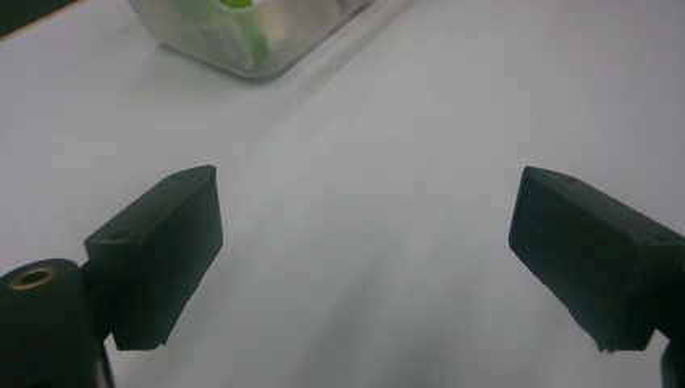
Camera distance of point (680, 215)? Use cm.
15
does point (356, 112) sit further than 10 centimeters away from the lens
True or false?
True
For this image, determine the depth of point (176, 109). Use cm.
23
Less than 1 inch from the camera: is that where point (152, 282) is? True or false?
False
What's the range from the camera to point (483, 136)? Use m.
0.19
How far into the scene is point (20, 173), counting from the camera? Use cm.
20
